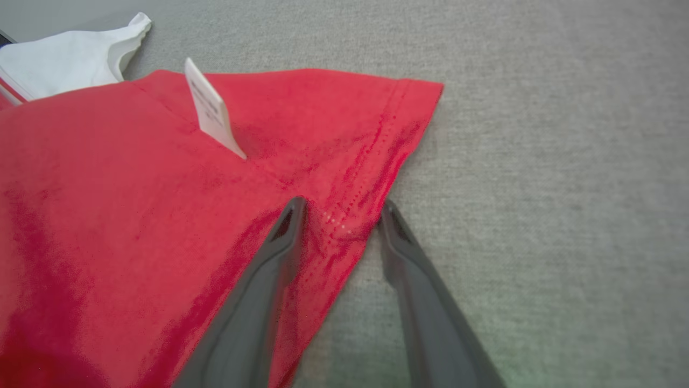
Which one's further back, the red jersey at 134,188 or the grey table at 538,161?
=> The red jersey.
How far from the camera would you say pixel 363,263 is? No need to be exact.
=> ~9 cm.
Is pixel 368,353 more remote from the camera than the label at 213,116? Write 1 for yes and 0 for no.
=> 0
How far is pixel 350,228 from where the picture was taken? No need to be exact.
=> ~9 cm.
